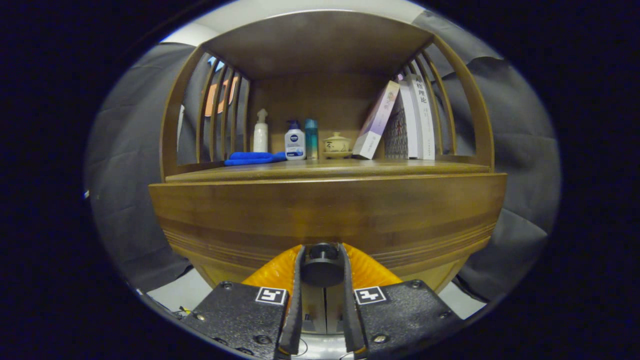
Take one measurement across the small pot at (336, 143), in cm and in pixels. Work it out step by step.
Physical size ≈ 7.0 cm
Edge pixels: (324, 142), (350, 141)
Size in pixels = √((350 − 324)² + (142 − 141)²) = 26 px
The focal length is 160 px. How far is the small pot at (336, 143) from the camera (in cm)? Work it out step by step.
Depth = focal length × physical size / size in pixels = 160 × 7.0 / 26 = 43.1 cm
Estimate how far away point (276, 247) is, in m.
0.168
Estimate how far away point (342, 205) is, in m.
0.157
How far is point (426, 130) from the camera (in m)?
0.303
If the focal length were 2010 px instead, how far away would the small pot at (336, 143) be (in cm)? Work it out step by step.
Depth = focal length × physical size / size in pixels = 2010 × 7.0 / 26 = 541.2 cm
